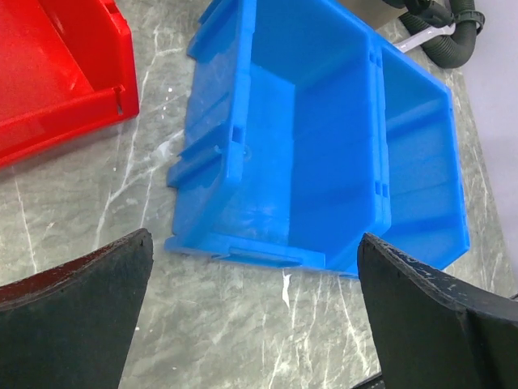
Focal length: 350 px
Q1. Which side of the image should the red plastic tray at (32, 73) move toward to become horizontally centred?
A1. right

Q2. Judging by depth from the camera, is the blue bin at (287, 188) closer or farther than the red plastic tray at (32, 73)?
A2. farther

Q3. Getting the blue bin at (287, 188) to the red plastic tray at (32, 73) means moving it which way on screen, right or left?
A3. left

Q4. Looking at the frame, which way is the red plastic tray at (32, 73) from the blue bin at (287, 188), up or down?
A4. up

